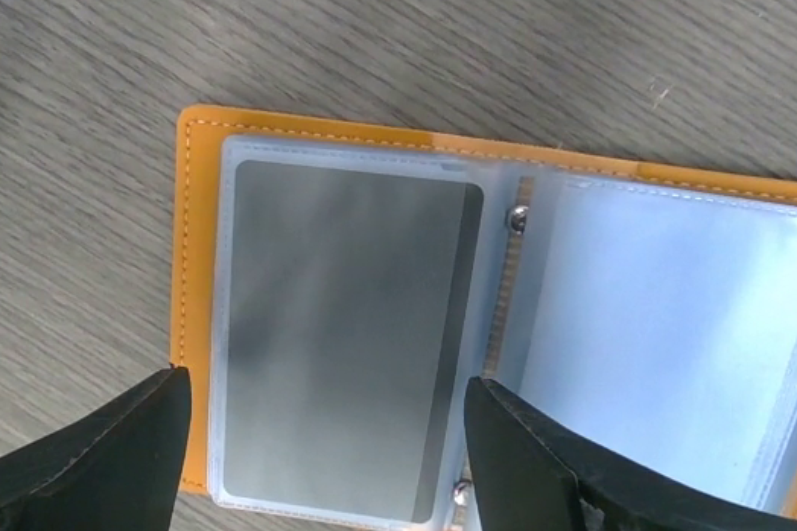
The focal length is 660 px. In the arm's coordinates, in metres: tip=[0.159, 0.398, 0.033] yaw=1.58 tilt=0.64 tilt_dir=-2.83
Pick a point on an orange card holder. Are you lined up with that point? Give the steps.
Orange card holder: at (195, 224)
Where the gripper would land if it went straight down: (328, 378)
Gap right in the picture ≈ -0.036 m
Gap up in the picture ≈ 0.035 m
Picture right, in the arm's axes = (cos(yaw), sin(yaw)) = (cos(1.58), sin(1.58)) = (-0.009, 1.000)
Picture up, in the arm's axes = (-sin(yaw), cos(yaw)) = (-1.000, -0.009)
Move = gap right × picture right + gap up × picture up = -0.036 × (-0.009, 1.000) + 0.035 × (-1.000, -0.009) = (-0.035, -0.036) m
Target = tip + move = (0.159, 0.398) + (-0.035, -0.036) = (0.124, 0.362) m
Length of the move = √((-0.035)² + (-0.036)²) = 0.050 m
Lined up (within 0.02 m)? 0.050 ≥ 0.02, so no
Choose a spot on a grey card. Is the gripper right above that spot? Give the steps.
Grey card: at (339, 346)
Where the gripper would land if it went straight down: (328, 378)
Gap right in the picture ≈ 0.002 m
Gap up in the picture ≈ 0.009 m
Picture right, in the arm's axes = (cos(yaw), sin(yaw)) = (cos(1.58), sin(1.58)) = (-0.009, 1.000)
Picture up, in the arm's axes = (-sin(yaw), cos(yaw)) = (-1.000, -0.009)
Move = gap right × picture right + gap up × picture up = 0.002 × (-0.009, 1.000) + 0.009 × (-1.000, -0.009) = (-0.009, 0.002) m
Target = tip + move = (0.159, 0.398) + (-0.009, 0.002) = (0.150, 0.400) m
Length of the move = √((-0.009)² + 0.002²) = 0.009 m
Lined up (within 0.02 m)? 0.009 < 0.02, so yes
